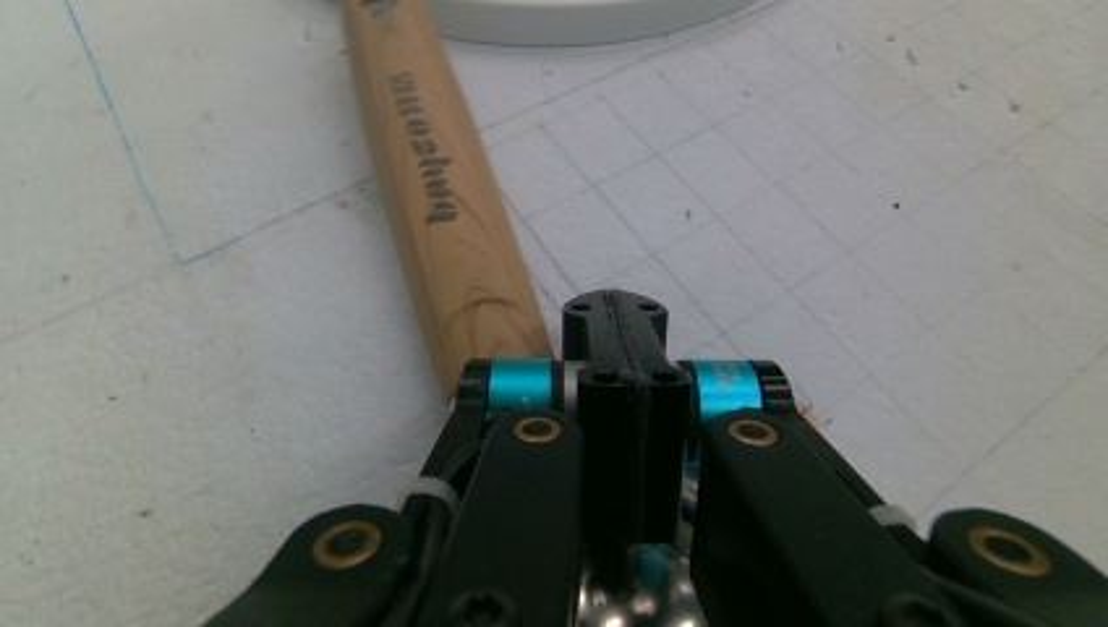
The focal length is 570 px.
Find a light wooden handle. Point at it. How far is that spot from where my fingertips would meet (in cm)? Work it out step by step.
Where the fingertips would meet: pixel (605, 344), depth ≈ 11.2 cm
Light wooden handle: pixel (474, 301), depth ≈ 9.3 cm
Ahead = object depth − fingertip depth = 9.3 − 11.2 = -1.9 cm
Right of the fingertips ≈ -2.3 cm
Down from the fingertips ≈ -0.8 cm
Straight-line distance = √(ahead² + right² + down²) = √((-1.9)² + (-2.3)² + (-0.8)²) = 3.1 cm
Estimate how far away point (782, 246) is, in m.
0.128
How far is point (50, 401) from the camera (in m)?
0.106
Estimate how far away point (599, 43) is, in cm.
16.0
